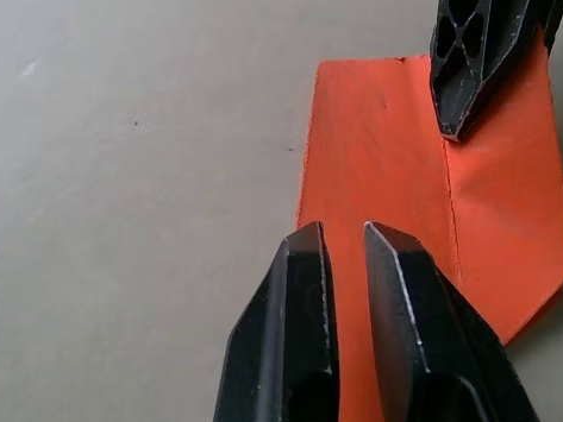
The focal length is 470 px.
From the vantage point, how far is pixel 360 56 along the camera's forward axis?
0.586 feet

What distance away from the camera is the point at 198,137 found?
0.153m

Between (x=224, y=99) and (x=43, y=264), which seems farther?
(x=224, y=99)

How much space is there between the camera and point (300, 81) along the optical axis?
16.9cm

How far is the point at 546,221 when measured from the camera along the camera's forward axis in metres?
0.112

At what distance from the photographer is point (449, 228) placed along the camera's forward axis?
0.129 meters

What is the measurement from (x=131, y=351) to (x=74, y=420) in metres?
0.018

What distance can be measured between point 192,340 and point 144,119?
7.8cm

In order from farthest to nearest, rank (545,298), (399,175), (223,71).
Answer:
(223,71), (399,175), (545,298)

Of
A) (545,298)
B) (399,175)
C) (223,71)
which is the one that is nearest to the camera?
(545,298)

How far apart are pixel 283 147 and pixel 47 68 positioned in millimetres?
90

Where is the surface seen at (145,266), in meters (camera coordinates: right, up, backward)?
(-0.036, -0.015, -0.126)

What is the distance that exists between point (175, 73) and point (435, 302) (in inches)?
5.29

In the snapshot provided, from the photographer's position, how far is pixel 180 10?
0.190 metres

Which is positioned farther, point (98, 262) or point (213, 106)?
point (213, 106)

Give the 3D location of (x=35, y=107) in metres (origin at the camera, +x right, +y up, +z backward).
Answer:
(-0.081, 0.034, -0.157)

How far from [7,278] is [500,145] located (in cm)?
13.4

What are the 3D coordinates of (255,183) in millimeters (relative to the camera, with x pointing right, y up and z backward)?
(-8, 8, -143)

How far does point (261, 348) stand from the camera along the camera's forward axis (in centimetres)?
6.4

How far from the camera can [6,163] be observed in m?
0.144

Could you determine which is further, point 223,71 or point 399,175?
point 223,71

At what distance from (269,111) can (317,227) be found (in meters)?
0.079

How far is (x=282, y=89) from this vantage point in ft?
0.547
